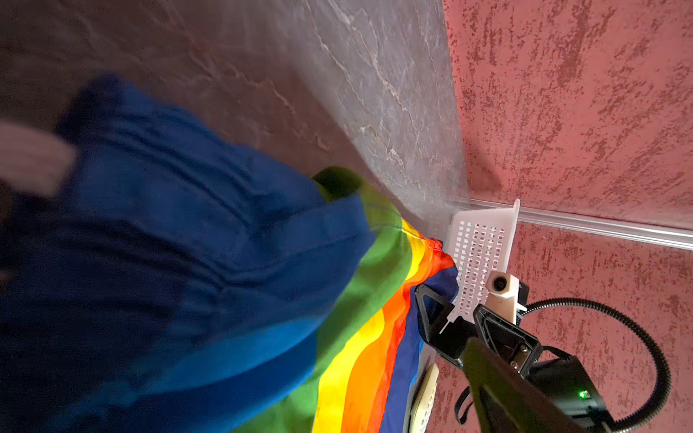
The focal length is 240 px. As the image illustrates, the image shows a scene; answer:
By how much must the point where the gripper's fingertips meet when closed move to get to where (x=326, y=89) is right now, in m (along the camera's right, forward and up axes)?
(-0.008, 0.032, 0.112)

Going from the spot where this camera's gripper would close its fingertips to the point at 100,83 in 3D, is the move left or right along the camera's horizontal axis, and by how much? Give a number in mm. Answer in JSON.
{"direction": "left", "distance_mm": 58}

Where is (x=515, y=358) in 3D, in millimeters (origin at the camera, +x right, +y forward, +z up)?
(188, 265, -147)

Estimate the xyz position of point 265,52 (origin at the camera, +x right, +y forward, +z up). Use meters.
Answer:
(-0.030, 0.094, 0.059)

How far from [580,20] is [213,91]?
362 mm

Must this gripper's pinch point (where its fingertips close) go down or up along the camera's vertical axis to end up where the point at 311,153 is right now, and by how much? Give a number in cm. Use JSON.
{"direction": "up", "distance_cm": 8.0}

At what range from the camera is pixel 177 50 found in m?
0.071

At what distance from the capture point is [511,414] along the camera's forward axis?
0.071m

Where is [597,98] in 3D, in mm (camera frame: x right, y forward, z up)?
(331, 317, 142)

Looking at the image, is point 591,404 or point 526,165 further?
point 526,165

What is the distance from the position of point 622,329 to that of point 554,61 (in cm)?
64.4

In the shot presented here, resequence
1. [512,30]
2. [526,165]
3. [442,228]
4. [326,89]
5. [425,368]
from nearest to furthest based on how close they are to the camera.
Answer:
[326,89] < [512,30] < [442,228] < [526,165] < [425,368]

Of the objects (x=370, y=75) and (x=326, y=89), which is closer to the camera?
(x=326, y=89)

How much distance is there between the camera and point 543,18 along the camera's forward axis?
25.8 cm

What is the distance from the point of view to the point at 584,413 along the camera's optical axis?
28.8cm

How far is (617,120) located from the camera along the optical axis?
0.337 meters

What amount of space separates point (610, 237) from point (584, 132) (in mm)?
434

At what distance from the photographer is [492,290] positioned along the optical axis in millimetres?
353

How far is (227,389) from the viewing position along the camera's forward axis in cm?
8.1

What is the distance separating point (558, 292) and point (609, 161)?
37.7 centimetres

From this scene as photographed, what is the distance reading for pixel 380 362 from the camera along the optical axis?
0.217m

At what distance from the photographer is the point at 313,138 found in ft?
0.408

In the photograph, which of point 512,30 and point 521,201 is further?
point 521,201

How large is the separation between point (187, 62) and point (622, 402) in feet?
3.027

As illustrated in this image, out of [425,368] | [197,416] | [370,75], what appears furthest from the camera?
[425,368]

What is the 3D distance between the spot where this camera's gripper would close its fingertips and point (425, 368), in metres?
0.554

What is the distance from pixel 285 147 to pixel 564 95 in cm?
41.1
